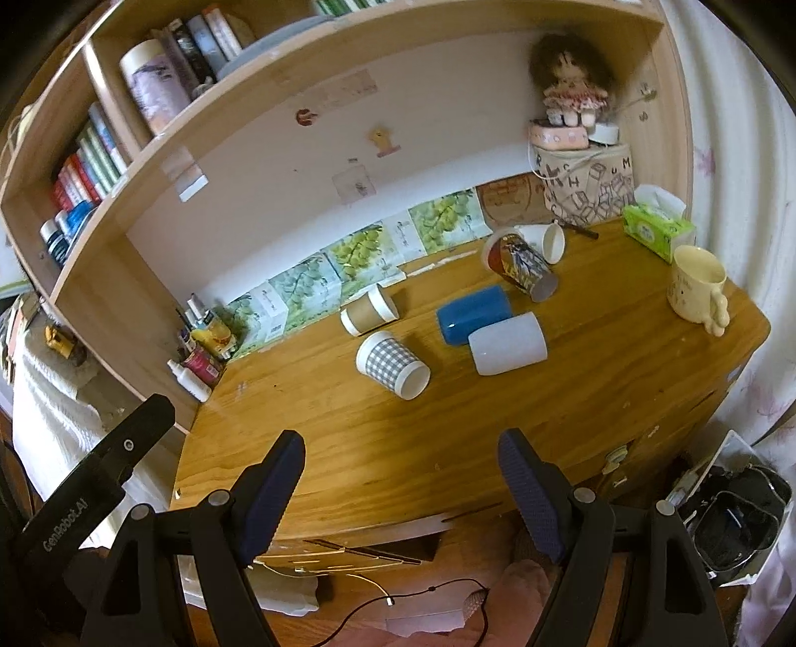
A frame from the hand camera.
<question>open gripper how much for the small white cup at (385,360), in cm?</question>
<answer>The small white cup at (385,360): about 5.6 centimeters.</answer>
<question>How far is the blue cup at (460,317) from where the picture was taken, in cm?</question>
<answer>39.9 centimeters, roughly.</answer>
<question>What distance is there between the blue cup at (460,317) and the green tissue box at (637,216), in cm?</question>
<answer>Roughly 39.5 centimeters in a straight line.</answer>
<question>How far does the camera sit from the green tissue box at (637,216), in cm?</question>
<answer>Around 38.9 centimeters.</answer>
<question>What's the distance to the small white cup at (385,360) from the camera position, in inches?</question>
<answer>I'd estimate 15.3 inches.</answer>
